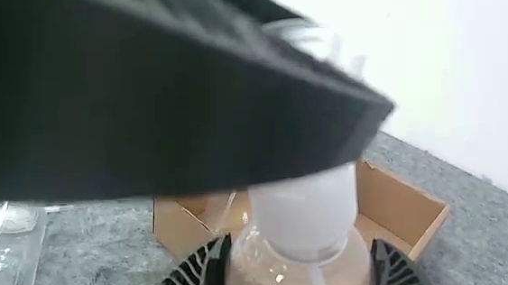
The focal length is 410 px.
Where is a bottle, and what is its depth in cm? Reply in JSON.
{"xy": [299, 280], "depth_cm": 10.9}
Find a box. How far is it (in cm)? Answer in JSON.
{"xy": [399, 214], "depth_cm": 33.6}
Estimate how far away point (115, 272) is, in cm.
26.4
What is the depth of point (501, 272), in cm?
34.3
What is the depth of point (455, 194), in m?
0.418
